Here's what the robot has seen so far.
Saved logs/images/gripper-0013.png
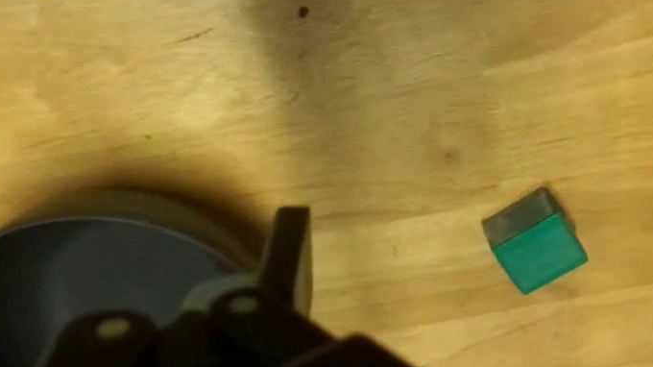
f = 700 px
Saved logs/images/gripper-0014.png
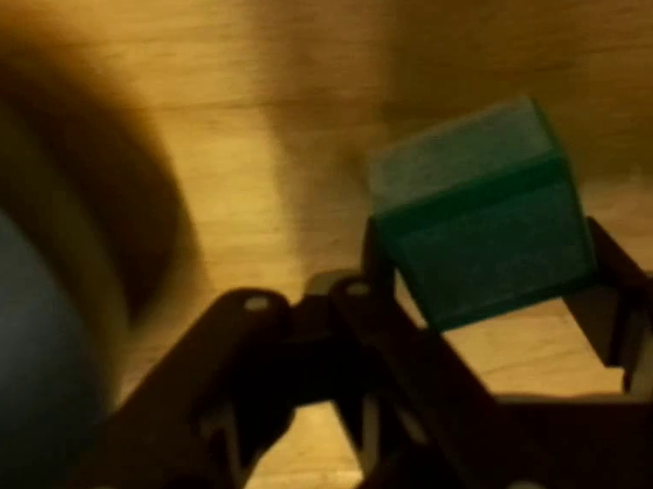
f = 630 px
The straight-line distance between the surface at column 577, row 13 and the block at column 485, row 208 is 6.8 centimetres.
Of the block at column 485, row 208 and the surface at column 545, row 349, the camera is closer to the block at column 485, row 208.
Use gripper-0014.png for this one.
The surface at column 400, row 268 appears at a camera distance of 13.7 centimetres.
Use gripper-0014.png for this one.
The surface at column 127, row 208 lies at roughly 20.4 centimetres from the camera.
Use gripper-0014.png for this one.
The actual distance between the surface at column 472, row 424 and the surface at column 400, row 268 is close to 6.2 centimetres.
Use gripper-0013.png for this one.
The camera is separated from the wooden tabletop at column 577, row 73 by 34.0 centimetres.
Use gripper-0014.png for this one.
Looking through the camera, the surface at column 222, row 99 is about 18.1 centimetres away.
